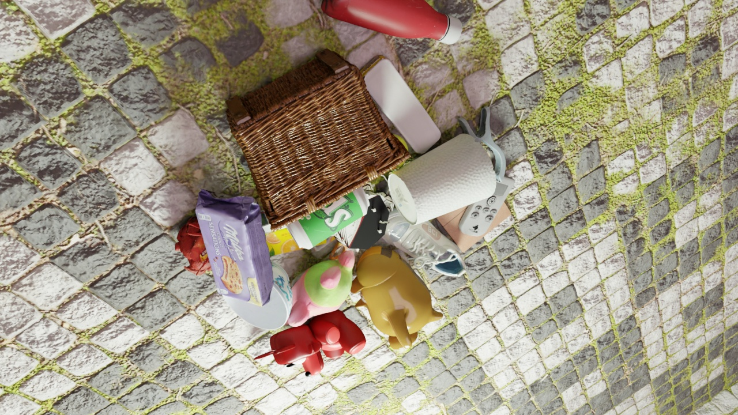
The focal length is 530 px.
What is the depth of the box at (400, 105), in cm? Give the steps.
Opposite edges: (368, 63), (429, 149)
Actual size across the line of sight ≈ 18.7 cm
Size in the image = √((429 − 368)² + (149 − 63)²) = 105 px
Distance = focal length × actual size / size in the image = 530 × 18.7 / 105 = 94.4 cm
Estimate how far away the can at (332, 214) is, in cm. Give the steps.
Opposite edges: (293, 239), (368, 200)
Actual size across the line of sight ≈ 14.4 cm
Size in the image = √((368 − 293)² + (239 − 200)²) = 85 px
Distance = focal length × actual size / size in the image = 530 × 14.4 / 85 = 89.8 cm
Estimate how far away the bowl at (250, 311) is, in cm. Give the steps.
Opposite edges: (230, 308), (286, 273)
Actual size across the line of sight ≈ 12.3 cm
Size in the image = √((286 − 230)² + (308 − 273)²) = 66 px
Distance = focal length × actual size / size in the image = 530 × 12.3 / 66 = 98.8 cm
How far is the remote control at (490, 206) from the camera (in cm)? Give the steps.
Opposite edges: (503, 177), (469, 235)
Actual size across the line of sight ≈ 14.6 cm
Size in the image = √((503 − 469)² + (235 − 177)²) = 67 px
Distance = focal length × actual size / size in the image = 530 × 14.6 / 67 = 115.5 cm
